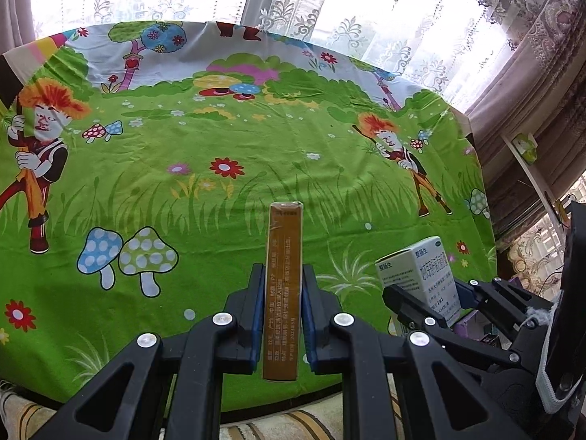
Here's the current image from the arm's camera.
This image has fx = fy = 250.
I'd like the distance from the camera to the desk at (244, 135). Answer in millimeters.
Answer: 340 mm.
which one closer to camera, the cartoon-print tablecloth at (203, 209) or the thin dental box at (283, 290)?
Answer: The thin dental box.
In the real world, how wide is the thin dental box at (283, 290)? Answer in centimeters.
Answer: 1.4 cm.
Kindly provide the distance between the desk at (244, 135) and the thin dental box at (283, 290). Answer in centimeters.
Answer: 28.0 cm.
